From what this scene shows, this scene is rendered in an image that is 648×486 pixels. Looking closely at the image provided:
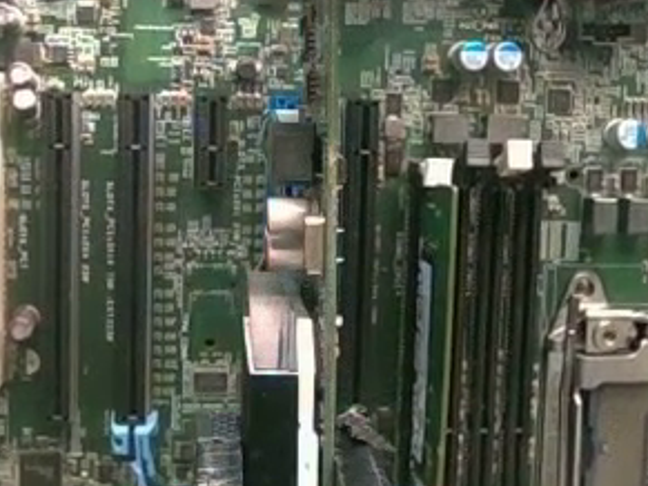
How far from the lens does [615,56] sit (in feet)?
0.83

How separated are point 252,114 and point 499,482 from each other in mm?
127

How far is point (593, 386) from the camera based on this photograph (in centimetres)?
26.0

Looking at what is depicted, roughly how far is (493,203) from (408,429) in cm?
6.8

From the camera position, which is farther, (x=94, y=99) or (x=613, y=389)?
(x=613, y=389)

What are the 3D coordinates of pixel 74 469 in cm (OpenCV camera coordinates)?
(-7.1, 6.4, 24.8)

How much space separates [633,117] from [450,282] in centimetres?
7.7

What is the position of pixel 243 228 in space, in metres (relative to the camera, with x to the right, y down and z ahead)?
(-0.023, -0.004, 0.245)

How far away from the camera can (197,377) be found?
0.815 feet

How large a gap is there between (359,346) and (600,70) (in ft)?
0.34

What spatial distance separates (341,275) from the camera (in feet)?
0.81

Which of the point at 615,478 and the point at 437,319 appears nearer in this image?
the point at 437,319

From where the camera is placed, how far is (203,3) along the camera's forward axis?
0.23m

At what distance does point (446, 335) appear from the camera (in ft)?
0.77

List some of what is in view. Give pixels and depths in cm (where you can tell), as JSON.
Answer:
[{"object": "green motherboard", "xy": [179, 181], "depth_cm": 24.0}, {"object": "gpu", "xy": [281, 462]}]

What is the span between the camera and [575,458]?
0.27 m

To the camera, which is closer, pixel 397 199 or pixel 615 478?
pixel 397 199

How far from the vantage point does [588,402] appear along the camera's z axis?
0.26 metres
